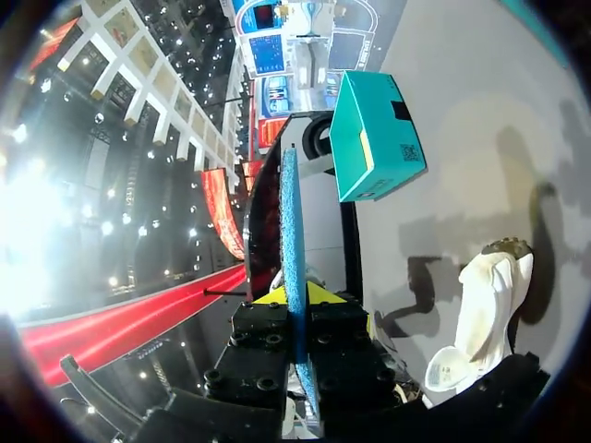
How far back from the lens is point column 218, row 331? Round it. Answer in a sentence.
The camera is separated from point column 218, row 331 by 5.7m.

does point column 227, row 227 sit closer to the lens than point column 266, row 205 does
no

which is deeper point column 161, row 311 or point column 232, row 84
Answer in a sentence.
Depth comparison of point column 161, row 311 and point column 232, row 84: the farther is point column 232, row 84.

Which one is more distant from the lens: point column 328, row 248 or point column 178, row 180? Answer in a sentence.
Depth comparison of point column 328, row 248 and point column 178, row 180: the farther is point column 178, row 180.

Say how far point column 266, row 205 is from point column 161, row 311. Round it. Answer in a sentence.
The Euclidean distance from point column 266, row 205 to point column 161, row 311 measures 4.6m.

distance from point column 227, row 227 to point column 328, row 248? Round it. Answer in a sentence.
Point column 227, row 227 and point column 328, row 248 sit about 4.9m from each other.

